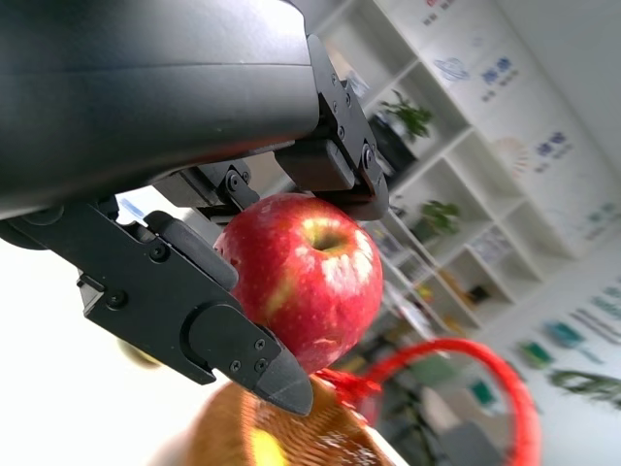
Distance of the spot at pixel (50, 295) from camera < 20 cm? No
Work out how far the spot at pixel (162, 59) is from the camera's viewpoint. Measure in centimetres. Roughly 6.2 cm from the viewpoint.
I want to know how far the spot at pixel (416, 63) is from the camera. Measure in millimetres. That's 3158 mm.
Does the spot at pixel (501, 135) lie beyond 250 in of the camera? No
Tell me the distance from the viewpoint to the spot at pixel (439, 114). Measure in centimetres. That's 338.7 cm.
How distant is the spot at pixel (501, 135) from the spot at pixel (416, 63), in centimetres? approx 93.0 cm
